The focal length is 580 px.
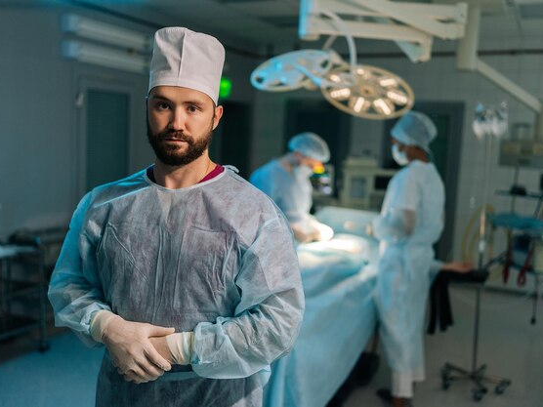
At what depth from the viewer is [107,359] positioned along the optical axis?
141 centimetres

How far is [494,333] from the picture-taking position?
4.14 meters

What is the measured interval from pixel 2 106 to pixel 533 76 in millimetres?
3995

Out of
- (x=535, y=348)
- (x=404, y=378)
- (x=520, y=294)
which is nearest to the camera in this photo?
(x=404, y=378)

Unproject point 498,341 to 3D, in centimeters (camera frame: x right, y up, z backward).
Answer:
(155, -94, -399)

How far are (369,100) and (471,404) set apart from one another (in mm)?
1671

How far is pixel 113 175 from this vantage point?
8.91ft

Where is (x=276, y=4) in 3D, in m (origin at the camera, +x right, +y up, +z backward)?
(0.04, 1.39, -4.04)

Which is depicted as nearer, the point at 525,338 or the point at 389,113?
the point at 389,113

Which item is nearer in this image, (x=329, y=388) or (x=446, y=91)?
(x=329, y=388)

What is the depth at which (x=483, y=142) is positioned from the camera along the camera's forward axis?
5.11m

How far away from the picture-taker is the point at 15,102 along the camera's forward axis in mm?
2909

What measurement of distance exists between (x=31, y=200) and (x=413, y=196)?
2067mm

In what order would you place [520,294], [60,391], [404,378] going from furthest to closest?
[520,294] → [404,378] → [60,391]

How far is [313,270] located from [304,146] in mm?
1515

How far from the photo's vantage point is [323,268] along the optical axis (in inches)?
113

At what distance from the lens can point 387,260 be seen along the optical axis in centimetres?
295

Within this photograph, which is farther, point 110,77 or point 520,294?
point 520,294

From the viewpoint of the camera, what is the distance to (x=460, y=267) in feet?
10.1

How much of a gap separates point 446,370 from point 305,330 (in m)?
1.33

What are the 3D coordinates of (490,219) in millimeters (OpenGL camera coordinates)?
(1389, -99, -3695)

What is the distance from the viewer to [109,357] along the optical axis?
1383 mm

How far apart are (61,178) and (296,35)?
274 centimetres
